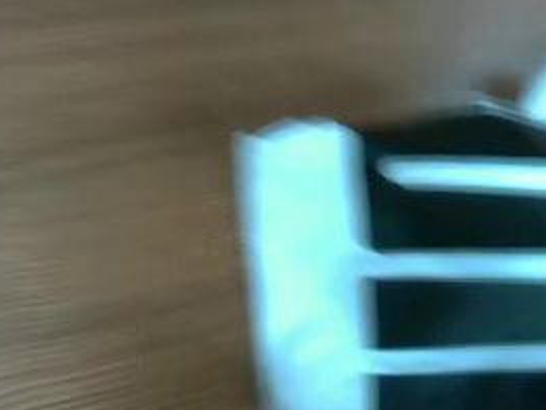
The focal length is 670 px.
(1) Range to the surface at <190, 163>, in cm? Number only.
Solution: 23.2
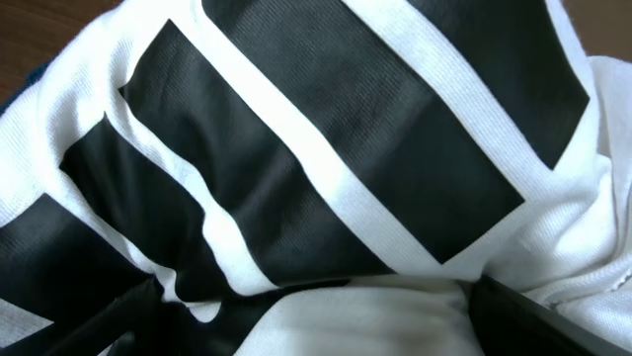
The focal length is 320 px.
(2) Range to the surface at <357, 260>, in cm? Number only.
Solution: 7.5
